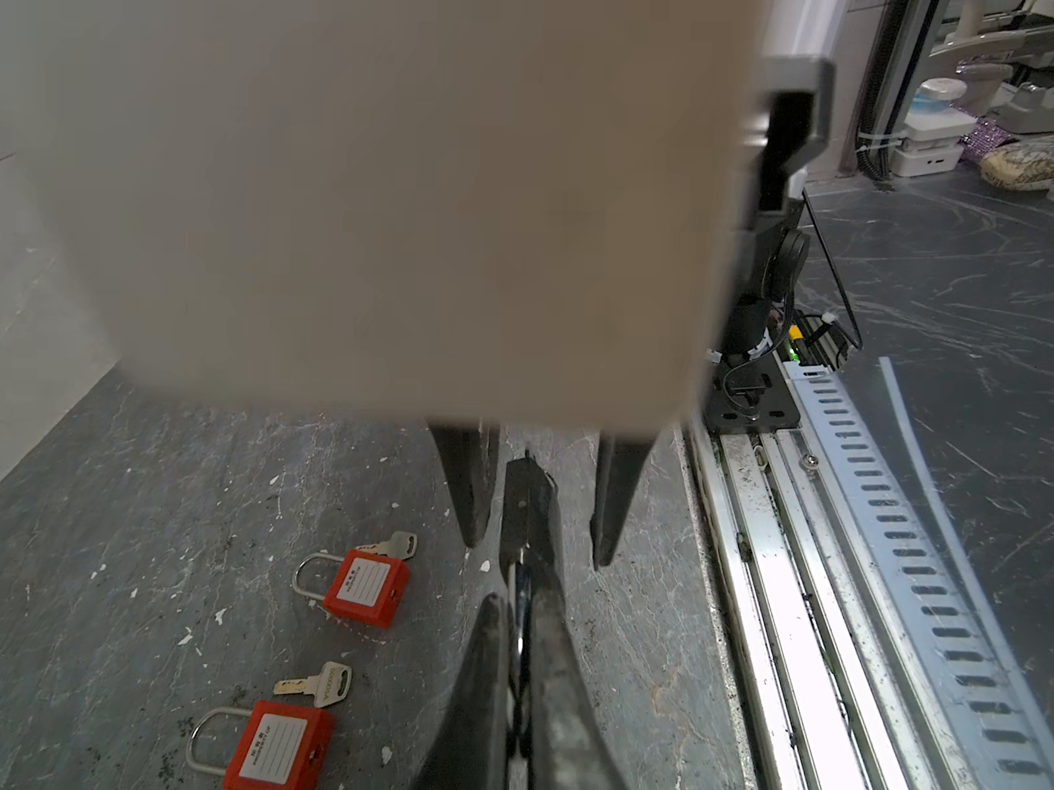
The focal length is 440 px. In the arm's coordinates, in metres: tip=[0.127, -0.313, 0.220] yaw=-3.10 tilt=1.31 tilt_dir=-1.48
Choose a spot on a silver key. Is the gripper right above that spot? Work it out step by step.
Silver key: at (327, 683)
Going straight down, the gripper lands at: (516, 630)
Error right in the image ≈ -0.165 m
Error up in the image ≈ 0.054 m, ignoring height (the point only appears below the landing spot because of the viewpoint)
Image right, in the arm's axes = (cos(yaw), sin(yaw)) = (cos(-3.10), sin(-3.10)) = (-0.999, -0.042)
Image up, in the arm's axes = (-sin(yaw), cos(yaw)) = (0.042, -0.999)
Move = error right · image right + error up · image up = -0.165 · (-0.999, -0.042) + 0.054 · (0.042, -0.999) = (0.167, -0.047) m
Goal = tip + move = (0.127, -0.313) + (0.167, -0.047) = (0.294, -0.360) m
Length of the move = √(0.167² + (-0.047)²) = 0.173 m
Lined up (within 0.02 m)? 0.173 ≥ 0.02, so no
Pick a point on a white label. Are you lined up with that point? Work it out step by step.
White label: at (272, 750)
Going straight down, the gripper lands at: (516, 630)
Error right in the image ≈ -0.178 m
Error up in the image ≈ 0.019 m, ignoring height (the point only appears below the landing spot because of the viewpoint)
Image right, in the arm's axes = (cos(yaw), sin(yaw)) = (cos(-3.10), sin(-3.10)) = (-0.999, -0.042)
Image up, in the arm's axes = (-sin(yaw), cos(yaw)) = (0.042, -0.999)
Move = error right · image right + error up · image up = -0.178 · (-0.999, -0.042) + 0.019 · (0.042, -0.999) = (0.179, -0.012) m
Goal = tip + move = (0.127, -0.313) + (0.179, -0.012) = (0.306, -0.325) m
Length of the move = √(0.179² + (-0.012)²) = 0.179 m
Lined up (within 0.02 m)? 0.179 ≥ 0.02, so no
